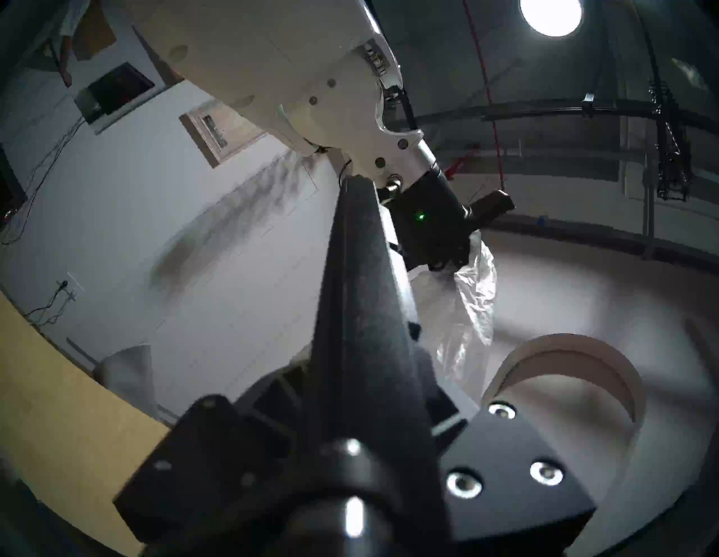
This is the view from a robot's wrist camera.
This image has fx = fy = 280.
Please tell me the depth of the point at (547, 123) as seen from the camera. [centimeters] -> 304
Please tell me the depth of the point at (246, 317) as seen from the camera. [centimeters] -> 222
Please tell me the depth of the point at (613, 206) as seen from the camera. [centimeters] -> 302
Please tell me the depth of the point at (364, 72) as seen from the camera. [centimeters] -> 17
Please tell me the depth of the point at (159, 141) as seen from the camera. [centimeters] -> 158
Please tell me the depth of the point at (264, 157) as seen from the camera. [centimeters] -> 206
What depth would a depth sensor at the camera report for the point at (503, 310) in centimeters? -> 175
